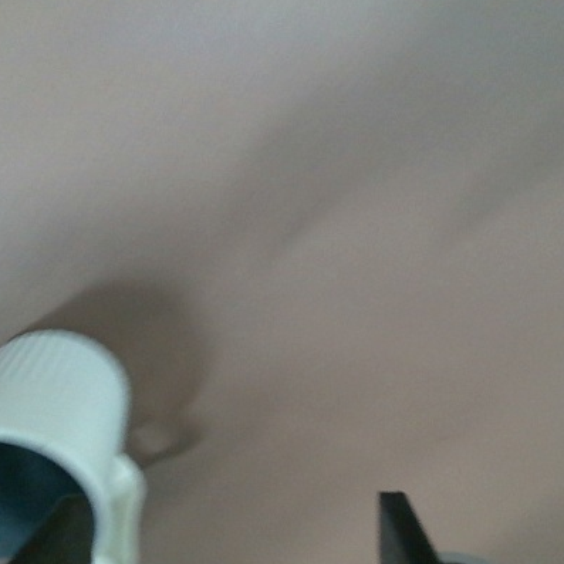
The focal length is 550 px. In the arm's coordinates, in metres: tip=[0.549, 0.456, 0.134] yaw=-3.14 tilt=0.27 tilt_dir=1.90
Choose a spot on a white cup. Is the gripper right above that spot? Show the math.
White cup: at (30, 436)
Spot straight below the gripper: (226, 329)
Error right in the picture ≈ -0.071 m
Error up in the picture ≈ 0.003 m
Picture right, in the arm's axes = (cos(yaw), sin(yaw)) = (cos(-3.14), sin(-3.14)) = (-1.000, -0.002)
Picture up, in the arm's axes = (-sin(yaw), cos(yaw)) = (0.002, -1.000)
Move = error right * picture right + error up * picture up = -0.071 * (-1.000, -0.002) + 0.003 * (0.002, -1.000) = (0.071, -0.003) m
Goal = tip + move = (0.549, 0.456) + (0.071, -0.003) = (0.620, 0.453) m
Length of the move = sqrt(0.071^2 + (-0.003)^2) = 0.071 m
Lined up (within 0.02 m)? 0.071 >= 0.02, so no
